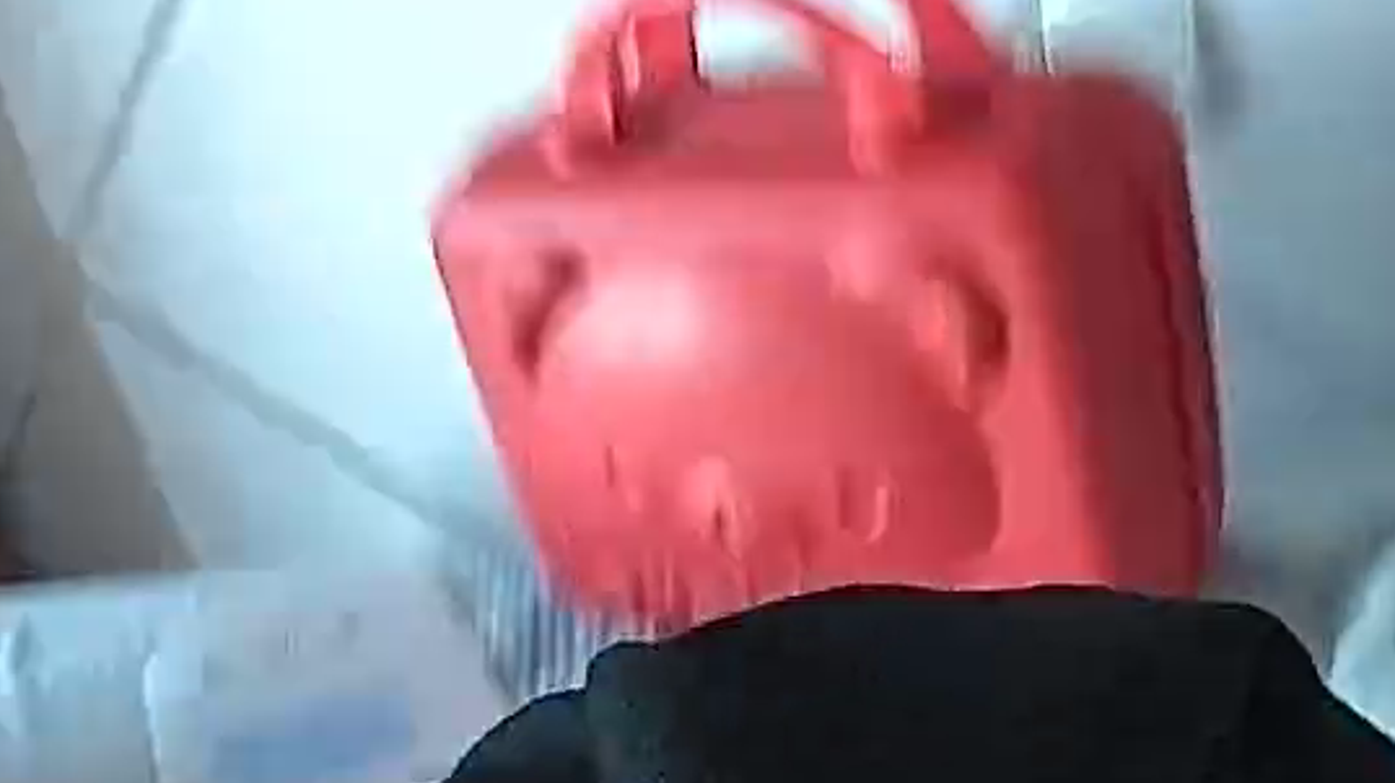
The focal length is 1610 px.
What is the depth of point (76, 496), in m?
1.065
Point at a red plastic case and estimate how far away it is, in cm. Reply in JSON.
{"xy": [846, 322], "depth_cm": 54.5}
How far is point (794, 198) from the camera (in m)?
0.541
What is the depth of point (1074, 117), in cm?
53.8
